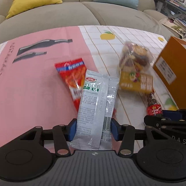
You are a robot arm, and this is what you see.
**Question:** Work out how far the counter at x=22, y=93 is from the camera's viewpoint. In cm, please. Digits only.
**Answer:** 17.8

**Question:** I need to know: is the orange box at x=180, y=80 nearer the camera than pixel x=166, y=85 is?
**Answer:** Yes

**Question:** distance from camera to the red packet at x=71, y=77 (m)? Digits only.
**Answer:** 0.196

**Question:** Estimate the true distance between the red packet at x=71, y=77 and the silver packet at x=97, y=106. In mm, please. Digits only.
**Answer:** 81

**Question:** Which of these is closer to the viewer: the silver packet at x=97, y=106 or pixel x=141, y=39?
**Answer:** silver packet at x=97, y=106

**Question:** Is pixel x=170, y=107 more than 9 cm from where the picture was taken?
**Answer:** Yes

